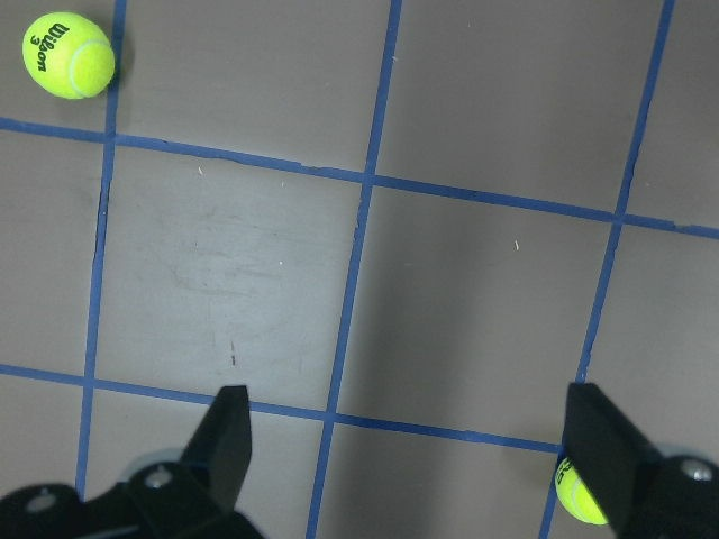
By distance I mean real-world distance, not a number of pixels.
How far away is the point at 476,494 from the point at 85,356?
0.414m

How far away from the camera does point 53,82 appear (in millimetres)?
414

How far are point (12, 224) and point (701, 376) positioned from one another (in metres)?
0.682

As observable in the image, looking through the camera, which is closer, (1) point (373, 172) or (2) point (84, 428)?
(1) point (373, 172)

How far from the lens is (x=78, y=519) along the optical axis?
0.094m

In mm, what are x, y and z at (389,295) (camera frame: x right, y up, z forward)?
(20, -27, 506)

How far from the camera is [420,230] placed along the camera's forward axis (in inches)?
19.54

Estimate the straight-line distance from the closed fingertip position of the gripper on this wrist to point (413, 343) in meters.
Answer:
0.358

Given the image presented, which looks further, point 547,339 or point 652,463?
point 547,339

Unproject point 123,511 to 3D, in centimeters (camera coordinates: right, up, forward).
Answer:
(-4.3, -4.3, 9.3)

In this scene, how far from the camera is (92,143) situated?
47.9cm

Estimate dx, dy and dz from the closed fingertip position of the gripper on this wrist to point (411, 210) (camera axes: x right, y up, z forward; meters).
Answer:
(0.029, 0.092, 0.334)

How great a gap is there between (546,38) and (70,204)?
18.16 inches

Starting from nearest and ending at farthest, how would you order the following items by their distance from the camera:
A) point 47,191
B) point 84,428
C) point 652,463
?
point 652,463, point 47,191, point 84,428

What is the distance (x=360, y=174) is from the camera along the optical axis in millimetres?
487

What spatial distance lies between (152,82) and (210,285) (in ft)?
0.628

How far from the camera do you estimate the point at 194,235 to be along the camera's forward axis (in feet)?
1.620

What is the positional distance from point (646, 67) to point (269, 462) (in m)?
0.520

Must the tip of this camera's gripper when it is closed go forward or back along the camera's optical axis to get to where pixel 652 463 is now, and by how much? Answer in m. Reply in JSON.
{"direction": "back", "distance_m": 0.053}

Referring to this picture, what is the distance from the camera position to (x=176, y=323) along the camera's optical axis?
0.507 meters

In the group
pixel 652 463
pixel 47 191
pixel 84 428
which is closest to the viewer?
pixel 652 463

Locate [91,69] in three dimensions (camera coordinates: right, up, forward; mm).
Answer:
(-224, 160, 423)

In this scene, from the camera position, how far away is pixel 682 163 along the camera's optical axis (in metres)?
0.490

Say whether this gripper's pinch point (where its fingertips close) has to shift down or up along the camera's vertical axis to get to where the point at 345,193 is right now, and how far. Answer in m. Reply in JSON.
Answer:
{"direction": "up", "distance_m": 0.108}

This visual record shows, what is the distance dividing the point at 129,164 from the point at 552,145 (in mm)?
390

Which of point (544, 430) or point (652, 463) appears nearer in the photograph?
point (652, 463)

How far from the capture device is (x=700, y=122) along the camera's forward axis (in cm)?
48.5
